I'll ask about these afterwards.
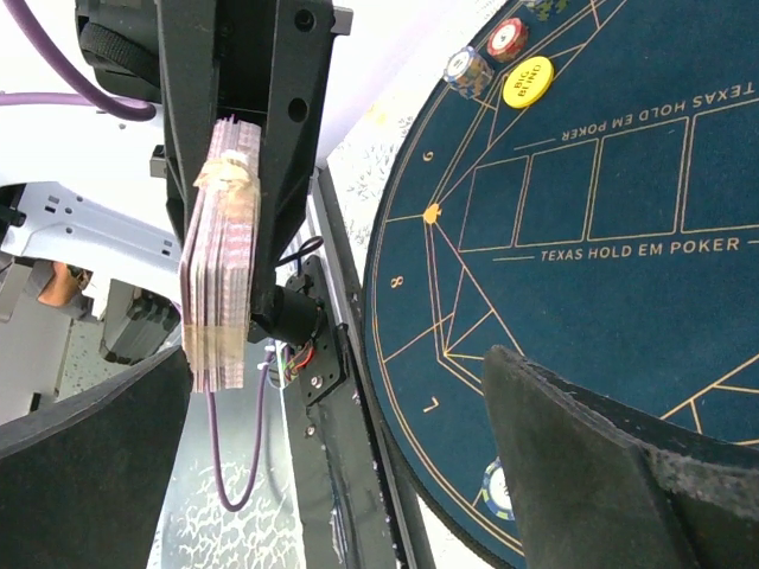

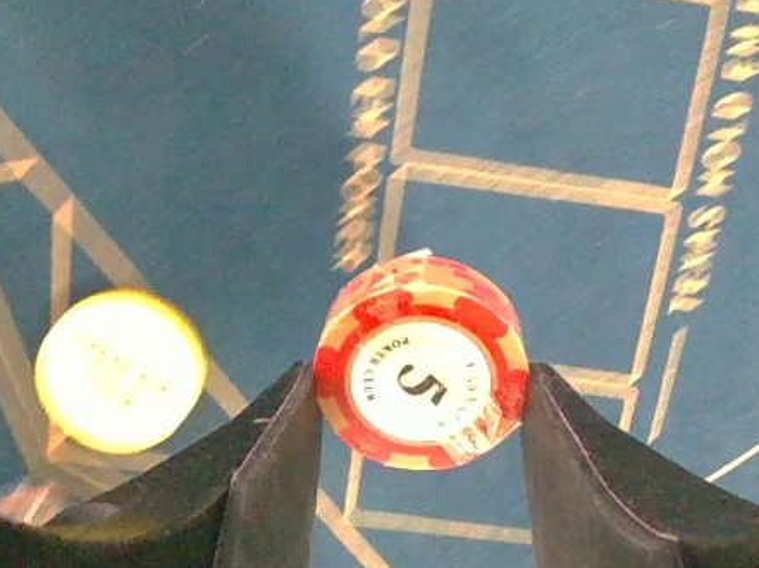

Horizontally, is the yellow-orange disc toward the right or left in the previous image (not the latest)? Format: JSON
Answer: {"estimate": "right"}
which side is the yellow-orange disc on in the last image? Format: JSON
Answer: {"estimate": "left"}
